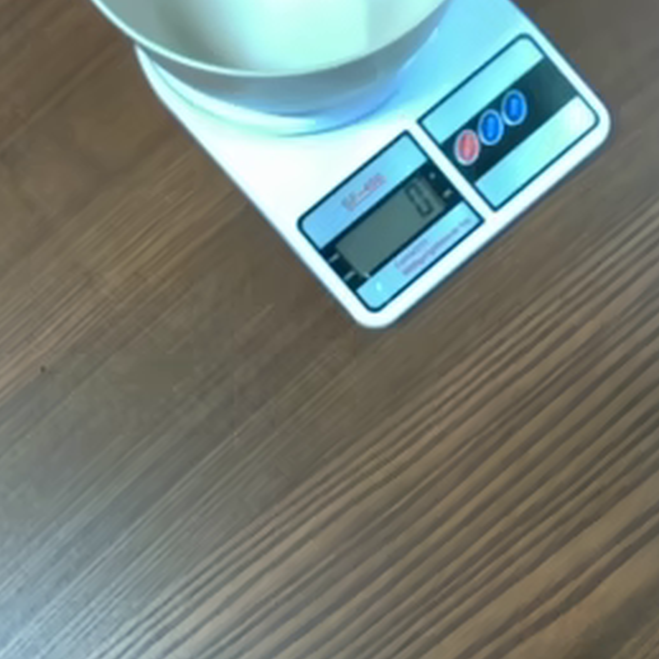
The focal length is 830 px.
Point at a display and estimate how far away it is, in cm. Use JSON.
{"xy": [416, 204], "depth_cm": 37.3}
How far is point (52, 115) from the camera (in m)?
0.404
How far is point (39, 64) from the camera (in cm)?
40.7
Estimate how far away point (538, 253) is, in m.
0.389
